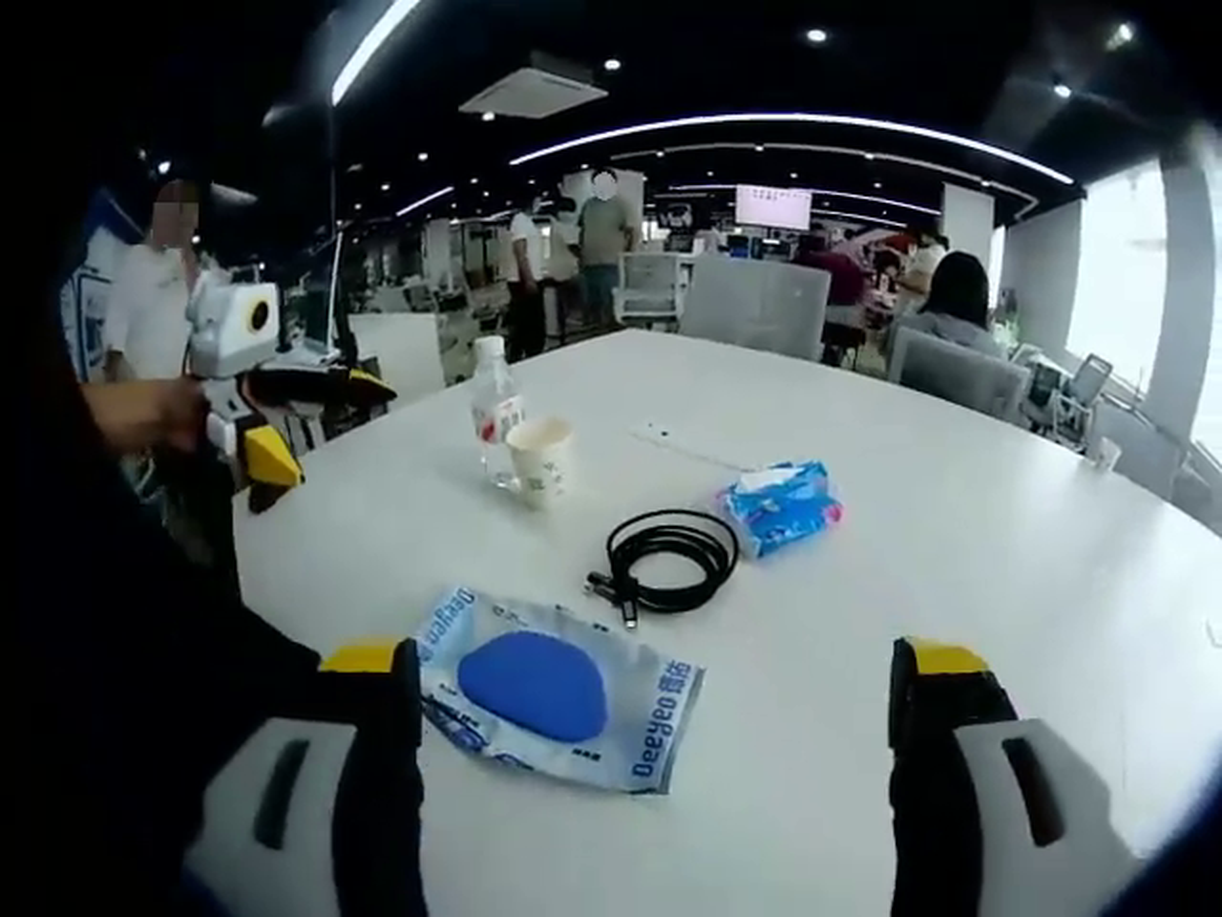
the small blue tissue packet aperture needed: 3.2 in
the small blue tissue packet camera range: 15.8 in
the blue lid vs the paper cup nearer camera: the blue lid
